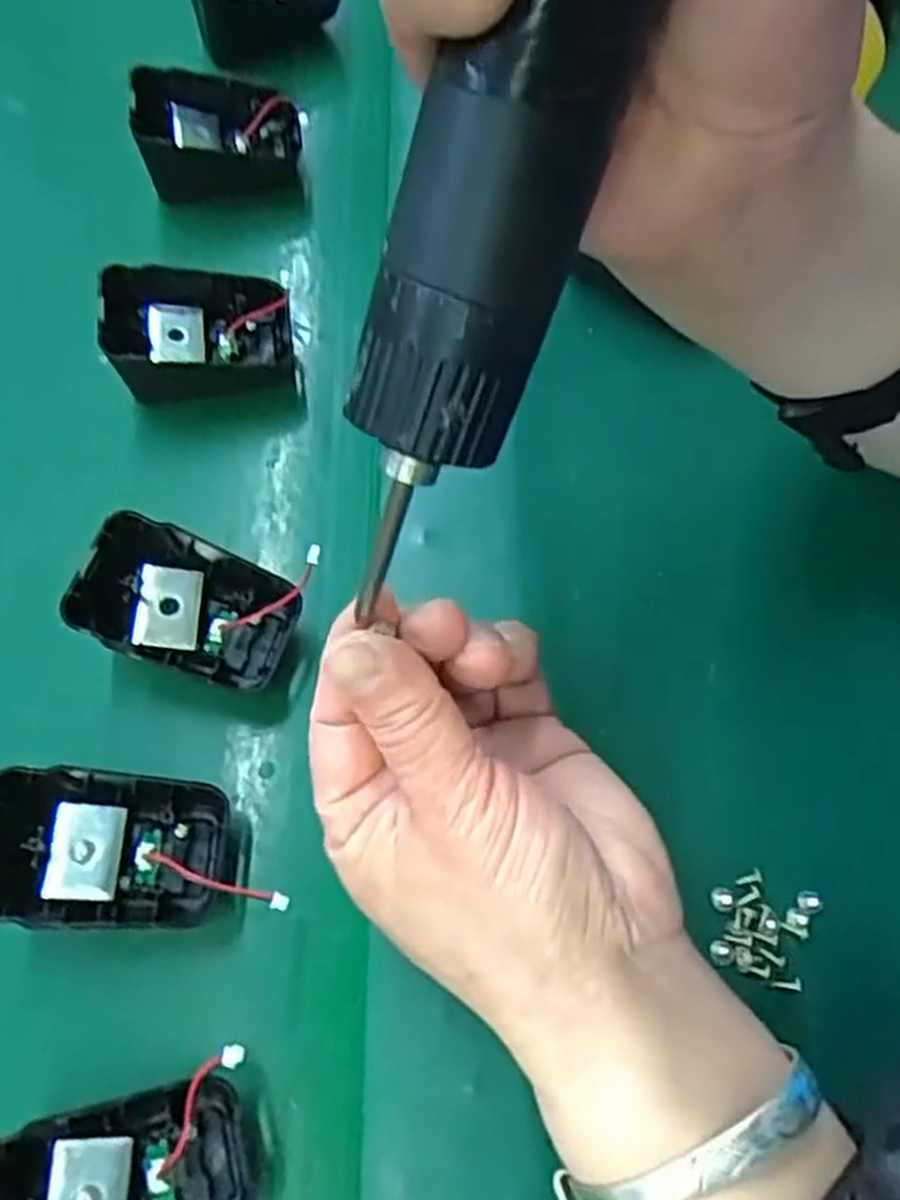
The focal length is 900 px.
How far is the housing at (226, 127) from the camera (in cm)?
38.3
